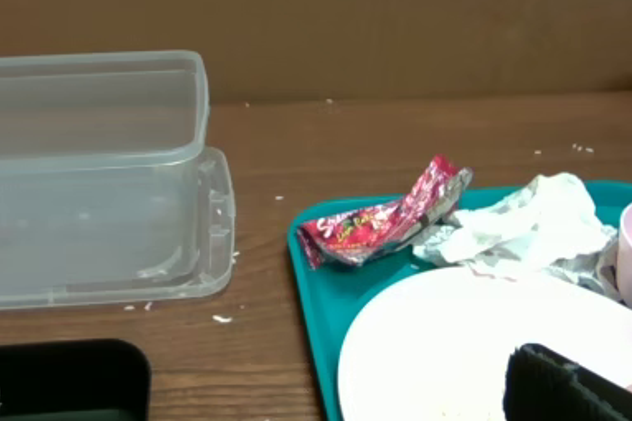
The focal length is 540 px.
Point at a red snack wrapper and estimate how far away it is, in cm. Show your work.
Pixel: (355, 236)
Edge pixels: (307, 259), (471, 174)
Span in the image = √((471 - 307)² + (259 - 174)²) = 185 px
Real span ≈ 13.5 cm
Depth = focal length × real span / span in the image = 540 × 13.5 / 185 = 39.4 cm
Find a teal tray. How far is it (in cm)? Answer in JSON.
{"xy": [337, 289], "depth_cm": 34.6}
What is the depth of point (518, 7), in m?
0.580
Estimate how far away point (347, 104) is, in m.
0.606
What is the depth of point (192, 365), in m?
0.300
